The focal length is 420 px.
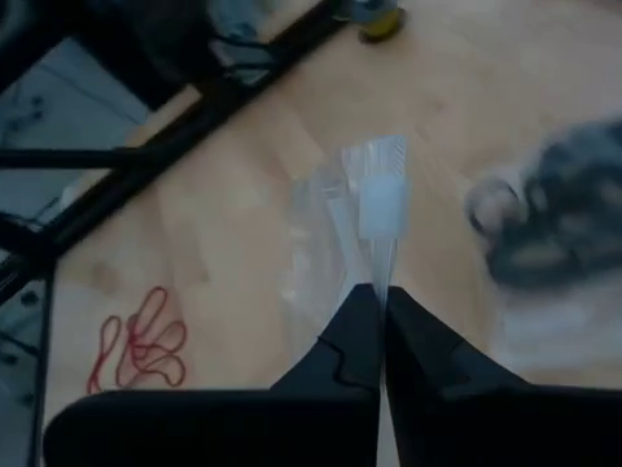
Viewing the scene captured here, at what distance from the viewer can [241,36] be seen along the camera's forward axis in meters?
0.70

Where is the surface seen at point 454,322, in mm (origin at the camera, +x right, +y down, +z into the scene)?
(103, 64, 295)

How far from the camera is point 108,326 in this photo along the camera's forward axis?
505mm

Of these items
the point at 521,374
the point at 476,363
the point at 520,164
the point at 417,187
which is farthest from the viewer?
the point at 417,187

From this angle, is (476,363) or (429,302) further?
(429,302)

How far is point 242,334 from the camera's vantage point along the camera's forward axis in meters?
0.39

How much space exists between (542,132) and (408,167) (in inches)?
4.57

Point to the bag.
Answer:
[358, 227]

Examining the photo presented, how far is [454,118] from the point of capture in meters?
0.40

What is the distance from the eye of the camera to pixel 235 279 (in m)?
0.43

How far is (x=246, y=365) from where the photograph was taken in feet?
1.22

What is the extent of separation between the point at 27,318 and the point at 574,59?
0.83 m

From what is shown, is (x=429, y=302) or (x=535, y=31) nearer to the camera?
(x=429, y=302)

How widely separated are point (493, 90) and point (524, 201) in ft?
0.45

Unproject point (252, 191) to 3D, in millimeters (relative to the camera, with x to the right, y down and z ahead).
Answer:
(-68, -49, 497)

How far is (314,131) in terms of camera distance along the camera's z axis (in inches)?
19.50

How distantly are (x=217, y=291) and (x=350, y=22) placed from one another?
410 millimetres

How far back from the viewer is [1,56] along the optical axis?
0.81m
